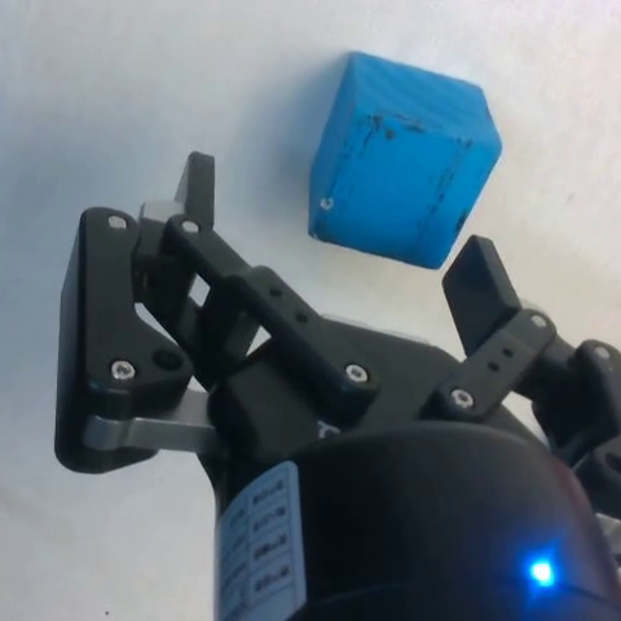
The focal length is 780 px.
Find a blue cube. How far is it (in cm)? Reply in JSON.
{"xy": [410, 148], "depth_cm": 25.3}
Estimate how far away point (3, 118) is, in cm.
31.1
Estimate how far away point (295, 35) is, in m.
0.283
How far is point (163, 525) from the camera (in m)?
0.463
